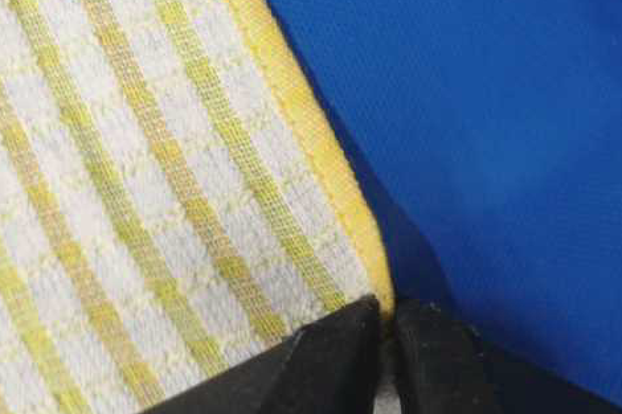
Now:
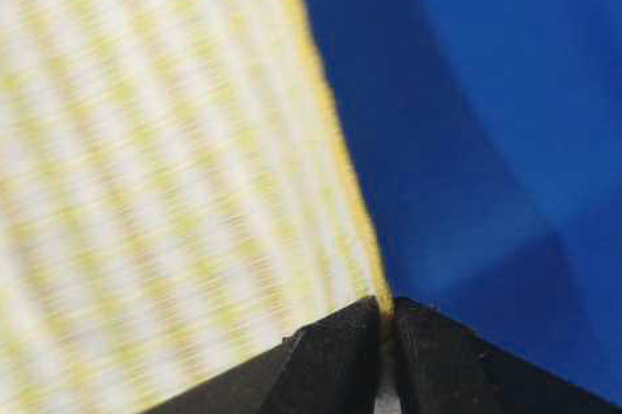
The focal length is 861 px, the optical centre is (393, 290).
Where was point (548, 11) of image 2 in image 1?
out of view
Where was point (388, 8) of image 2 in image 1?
out of view
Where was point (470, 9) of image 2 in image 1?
out of view
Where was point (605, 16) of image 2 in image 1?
out of view
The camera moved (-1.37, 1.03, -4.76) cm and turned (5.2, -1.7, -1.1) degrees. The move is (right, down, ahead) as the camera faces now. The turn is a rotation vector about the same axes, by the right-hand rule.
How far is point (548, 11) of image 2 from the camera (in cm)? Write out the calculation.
In image 1: out of view, so can't triangulate
Depth by eye ≈ 23.2 cm
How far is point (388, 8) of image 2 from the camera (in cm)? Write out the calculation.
In image 1: out of view, so can't triangulate
Depth by eye ≈ 23.4 cm
